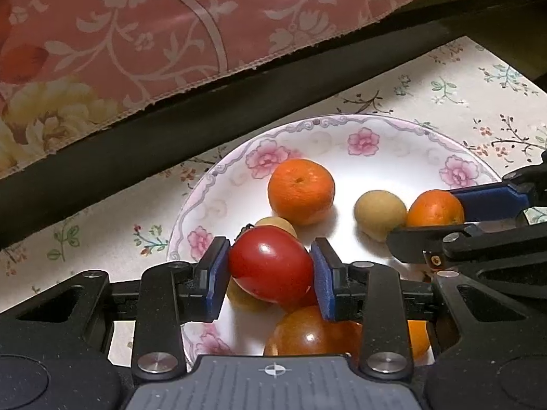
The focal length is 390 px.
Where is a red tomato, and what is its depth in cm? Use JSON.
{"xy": [271, 265], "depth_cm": 13.7}
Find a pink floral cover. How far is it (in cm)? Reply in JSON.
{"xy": [135, 7], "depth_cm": 19.6}
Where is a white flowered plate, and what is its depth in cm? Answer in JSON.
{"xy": [369, 152], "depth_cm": 23.3}
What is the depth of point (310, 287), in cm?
14.4
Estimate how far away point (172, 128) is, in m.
0.240
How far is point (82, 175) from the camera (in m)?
0.227
